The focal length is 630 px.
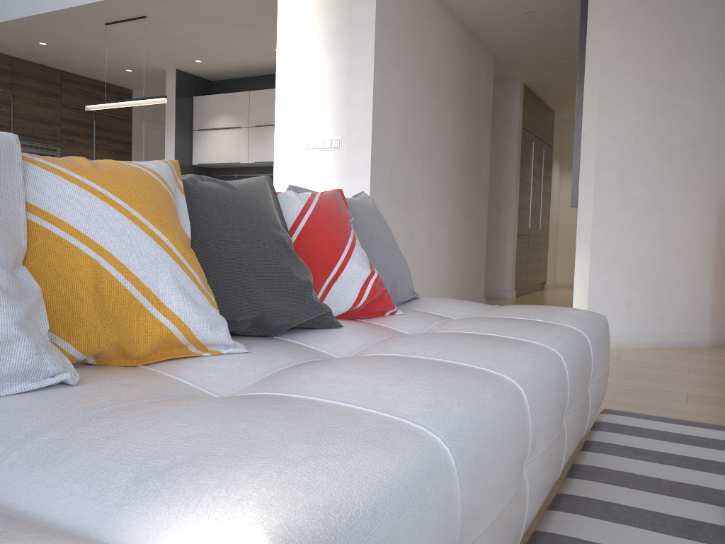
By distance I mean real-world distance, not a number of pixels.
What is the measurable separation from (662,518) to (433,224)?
3.58 meters

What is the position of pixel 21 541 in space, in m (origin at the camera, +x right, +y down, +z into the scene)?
(-0.26, 0.21, 0.48)

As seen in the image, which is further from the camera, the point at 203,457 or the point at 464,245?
the point at 464,245

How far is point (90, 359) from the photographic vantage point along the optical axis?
42.5 inches

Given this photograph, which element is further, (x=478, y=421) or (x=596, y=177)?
(x=596, y=177)

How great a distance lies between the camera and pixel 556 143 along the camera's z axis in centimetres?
902

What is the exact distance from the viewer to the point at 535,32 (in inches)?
216

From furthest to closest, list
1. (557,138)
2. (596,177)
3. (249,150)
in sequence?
1. (557,138)
2. (249,150)
3. (596,177)

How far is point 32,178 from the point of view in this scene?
3.63ft

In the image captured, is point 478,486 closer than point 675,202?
Yes

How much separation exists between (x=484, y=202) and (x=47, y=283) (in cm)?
542

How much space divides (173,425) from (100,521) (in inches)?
6.5

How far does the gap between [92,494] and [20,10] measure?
615 centimetres

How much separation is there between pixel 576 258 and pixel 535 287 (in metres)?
4.54

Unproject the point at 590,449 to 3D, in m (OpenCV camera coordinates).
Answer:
(0.74, 0.57, 2.03)

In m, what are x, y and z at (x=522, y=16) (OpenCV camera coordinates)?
(1.30, -2.07, 5.10)

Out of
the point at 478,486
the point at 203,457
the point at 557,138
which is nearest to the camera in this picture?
the point at 203,457

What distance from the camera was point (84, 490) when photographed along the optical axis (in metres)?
0.63

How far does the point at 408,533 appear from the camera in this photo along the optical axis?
0.70m

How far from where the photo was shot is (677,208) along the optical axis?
4.12 meters

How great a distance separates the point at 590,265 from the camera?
3951mm

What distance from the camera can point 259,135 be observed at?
6924mm

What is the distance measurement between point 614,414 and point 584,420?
706mm
